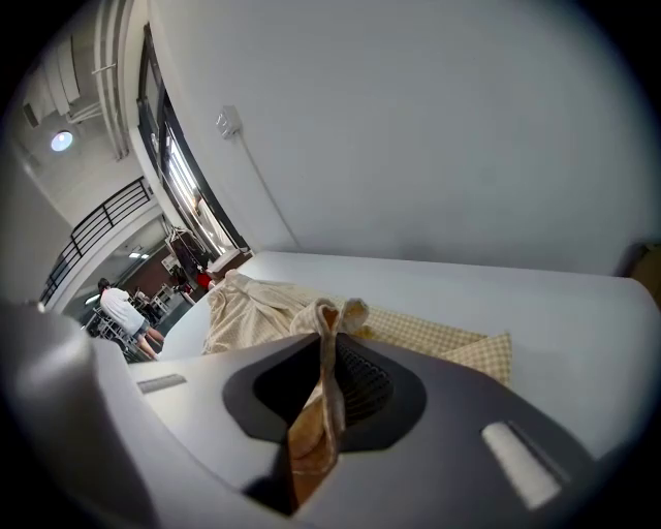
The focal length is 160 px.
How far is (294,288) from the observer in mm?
330

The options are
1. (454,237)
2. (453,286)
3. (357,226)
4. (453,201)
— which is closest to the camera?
(453,286)

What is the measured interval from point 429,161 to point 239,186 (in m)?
0.645

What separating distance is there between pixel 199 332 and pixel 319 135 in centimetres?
59.7

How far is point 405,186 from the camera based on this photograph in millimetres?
269

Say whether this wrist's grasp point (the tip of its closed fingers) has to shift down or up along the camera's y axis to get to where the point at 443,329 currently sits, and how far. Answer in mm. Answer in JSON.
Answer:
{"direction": "down", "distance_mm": 24}

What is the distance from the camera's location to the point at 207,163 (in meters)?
0.545

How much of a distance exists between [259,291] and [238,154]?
484 mm

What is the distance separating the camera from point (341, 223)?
0.410 m

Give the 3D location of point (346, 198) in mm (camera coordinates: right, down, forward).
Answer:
(37, -145, 355)

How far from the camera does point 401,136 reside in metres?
0.217

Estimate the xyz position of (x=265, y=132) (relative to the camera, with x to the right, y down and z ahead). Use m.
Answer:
(-0.179, -0.350, 0.341)

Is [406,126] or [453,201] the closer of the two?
[406,126]

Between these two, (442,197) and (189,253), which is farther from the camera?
(189,253)

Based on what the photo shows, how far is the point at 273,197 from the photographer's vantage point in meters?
0.492

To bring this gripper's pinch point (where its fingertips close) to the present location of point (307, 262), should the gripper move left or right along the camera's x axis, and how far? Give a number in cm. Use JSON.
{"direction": "left", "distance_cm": 5.8}

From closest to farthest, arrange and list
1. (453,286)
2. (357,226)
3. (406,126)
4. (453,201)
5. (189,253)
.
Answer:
(453,286) → (406,126) → (453,201) → (357,226) → (189,253)

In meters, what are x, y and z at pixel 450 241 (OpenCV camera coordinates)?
(0.249, -0.039, 0.277)

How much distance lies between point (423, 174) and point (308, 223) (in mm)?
343

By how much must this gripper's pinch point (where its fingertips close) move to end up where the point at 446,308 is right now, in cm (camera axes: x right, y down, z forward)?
(14.9, 0.7, 5.5)

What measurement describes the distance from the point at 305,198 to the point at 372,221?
20.2cm

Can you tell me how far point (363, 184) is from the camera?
12.30 inches

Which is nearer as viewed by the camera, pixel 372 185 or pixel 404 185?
pixel 404 185

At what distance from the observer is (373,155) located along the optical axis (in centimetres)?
26.3

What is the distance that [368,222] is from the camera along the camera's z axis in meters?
0.364

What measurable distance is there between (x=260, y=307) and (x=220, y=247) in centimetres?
250.9

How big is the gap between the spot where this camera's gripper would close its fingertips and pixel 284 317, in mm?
188
